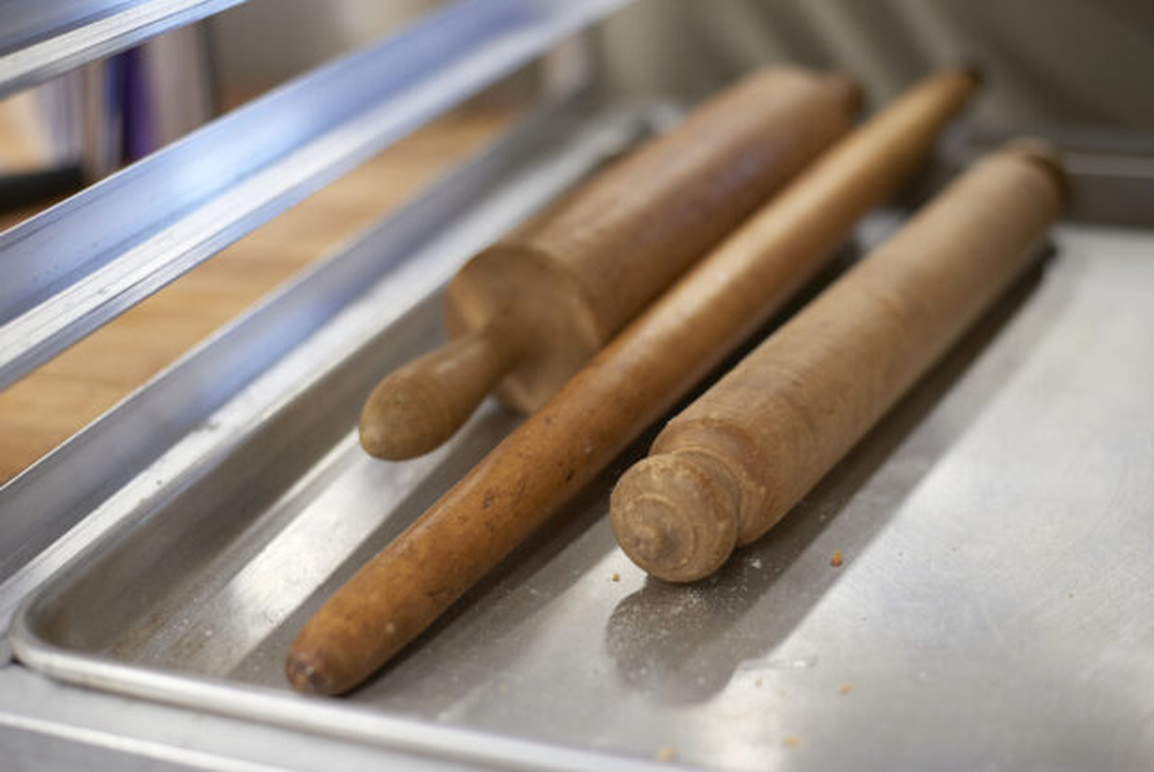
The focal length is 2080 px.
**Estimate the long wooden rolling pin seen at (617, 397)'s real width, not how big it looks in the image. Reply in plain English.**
About 3.3 cm.

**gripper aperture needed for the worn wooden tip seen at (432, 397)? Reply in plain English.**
Roughly 3.3 cm.

